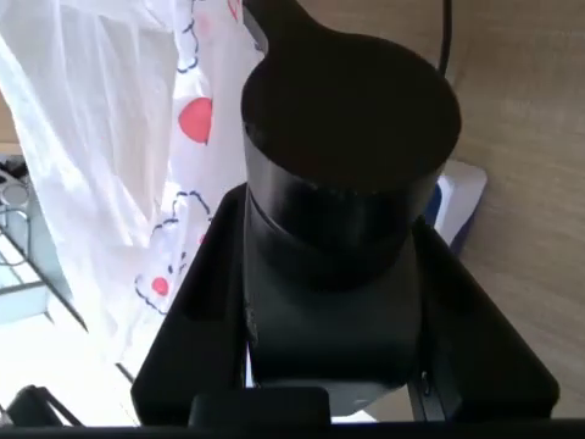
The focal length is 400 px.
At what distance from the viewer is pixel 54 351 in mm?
2298

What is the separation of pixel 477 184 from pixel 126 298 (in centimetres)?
27.6

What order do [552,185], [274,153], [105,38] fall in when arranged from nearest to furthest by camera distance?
[274,153], [552,185], [105,38]

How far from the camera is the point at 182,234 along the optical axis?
25.7 cm

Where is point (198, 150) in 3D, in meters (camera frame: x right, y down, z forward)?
(-0.058, -0.042, 0.243)

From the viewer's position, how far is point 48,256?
2.522 m

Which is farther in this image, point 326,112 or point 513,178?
point 513,178

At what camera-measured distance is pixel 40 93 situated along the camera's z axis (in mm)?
288

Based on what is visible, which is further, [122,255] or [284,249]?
[122,255]

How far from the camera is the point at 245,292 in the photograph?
3.32 inches

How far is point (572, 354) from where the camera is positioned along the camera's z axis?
0.237m

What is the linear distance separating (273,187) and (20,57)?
303 millimetres

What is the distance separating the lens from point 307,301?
0.082 metres

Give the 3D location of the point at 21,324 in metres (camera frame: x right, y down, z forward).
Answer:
(-1.740, 0.678, 2.477)

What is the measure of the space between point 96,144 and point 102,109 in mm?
31

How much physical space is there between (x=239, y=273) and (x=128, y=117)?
1.017ft

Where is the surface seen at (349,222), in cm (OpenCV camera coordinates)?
(0.9, 0.0, 6.3)

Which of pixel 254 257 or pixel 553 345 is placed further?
pixel 553 345

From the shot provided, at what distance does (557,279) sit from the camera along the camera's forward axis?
237 millimetres

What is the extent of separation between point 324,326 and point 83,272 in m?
0.308

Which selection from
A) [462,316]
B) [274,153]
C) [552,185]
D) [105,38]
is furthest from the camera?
[105,38]

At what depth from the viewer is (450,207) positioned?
0.229 m

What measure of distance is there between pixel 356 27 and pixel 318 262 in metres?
0.278
